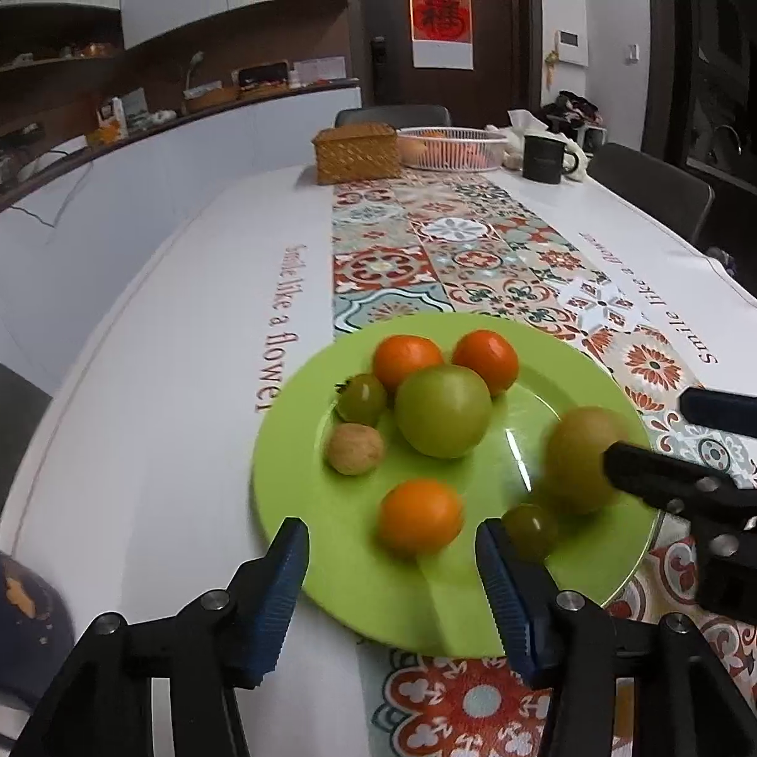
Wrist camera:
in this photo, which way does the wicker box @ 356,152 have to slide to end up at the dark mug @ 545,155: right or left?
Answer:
right
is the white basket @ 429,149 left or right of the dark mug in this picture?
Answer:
left
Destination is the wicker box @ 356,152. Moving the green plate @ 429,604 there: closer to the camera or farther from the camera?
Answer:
farther
